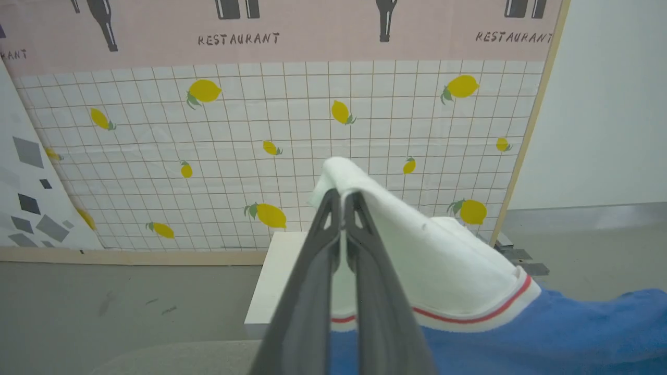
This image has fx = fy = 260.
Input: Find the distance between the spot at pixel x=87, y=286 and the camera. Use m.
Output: Approximately 0.798 m.
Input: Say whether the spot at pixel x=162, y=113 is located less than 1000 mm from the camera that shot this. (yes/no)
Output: Yes
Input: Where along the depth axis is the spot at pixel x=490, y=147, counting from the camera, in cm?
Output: I'd say 64.9 cm.
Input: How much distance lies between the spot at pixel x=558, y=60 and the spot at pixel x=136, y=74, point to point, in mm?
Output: Close to 1132 mm.
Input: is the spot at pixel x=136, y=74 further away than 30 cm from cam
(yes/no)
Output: Yes
